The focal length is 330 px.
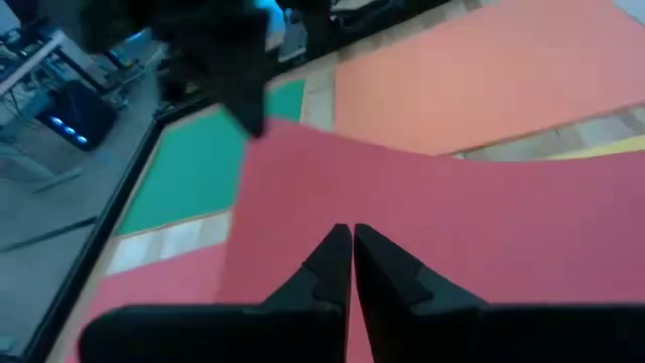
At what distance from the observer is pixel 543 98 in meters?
0.300

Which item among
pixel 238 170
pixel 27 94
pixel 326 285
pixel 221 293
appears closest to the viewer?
pixel 326 285

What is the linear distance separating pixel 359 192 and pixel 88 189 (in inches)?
117.62

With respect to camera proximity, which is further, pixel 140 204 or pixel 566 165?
pixel 140 204

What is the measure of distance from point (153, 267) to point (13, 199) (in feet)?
12.899

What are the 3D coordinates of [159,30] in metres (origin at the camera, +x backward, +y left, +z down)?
(-0.208, 0.107, -0.099)

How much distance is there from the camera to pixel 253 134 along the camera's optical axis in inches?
8.86

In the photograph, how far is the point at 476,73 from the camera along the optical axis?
0.358m

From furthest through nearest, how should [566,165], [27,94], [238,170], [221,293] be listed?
[27,94], [238,170], [221,293], [566,165]

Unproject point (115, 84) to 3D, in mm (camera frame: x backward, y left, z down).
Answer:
(-3547, 2304, -1101)

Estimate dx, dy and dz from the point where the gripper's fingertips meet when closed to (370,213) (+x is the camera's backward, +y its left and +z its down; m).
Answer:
(-0.193, -0.032, 0.007)

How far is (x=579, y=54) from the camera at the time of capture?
311mm

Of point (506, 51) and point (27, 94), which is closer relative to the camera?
point (506, 51)

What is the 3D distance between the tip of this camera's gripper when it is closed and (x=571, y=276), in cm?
18.4

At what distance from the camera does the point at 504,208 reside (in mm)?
255

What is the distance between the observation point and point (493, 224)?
0.821 ft

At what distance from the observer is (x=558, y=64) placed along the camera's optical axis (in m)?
0.316

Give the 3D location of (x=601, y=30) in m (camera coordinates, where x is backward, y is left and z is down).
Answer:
(-0.318, -0.271, -0.151)

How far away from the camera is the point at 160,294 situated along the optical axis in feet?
1.198

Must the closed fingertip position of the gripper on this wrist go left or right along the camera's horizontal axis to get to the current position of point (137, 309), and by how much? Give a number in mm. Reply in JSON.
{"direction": "left", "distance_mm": 30}

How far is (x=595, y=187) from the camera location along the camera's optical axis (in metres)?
0.235

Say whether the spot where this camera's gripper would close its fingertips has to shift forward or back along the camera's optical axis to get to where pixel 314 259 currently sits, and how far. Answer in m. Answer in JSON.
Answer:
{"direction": "back", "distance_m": 0.033}

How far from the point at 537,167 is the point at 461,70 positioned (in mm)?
160

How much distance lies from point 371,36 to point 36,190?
3804 millimetres

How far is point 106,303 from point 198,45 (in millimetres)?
356

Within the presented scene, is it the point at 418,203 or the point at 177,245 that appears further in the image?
the point at 177,245

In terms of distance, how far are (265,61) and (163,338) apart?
0.701 feet
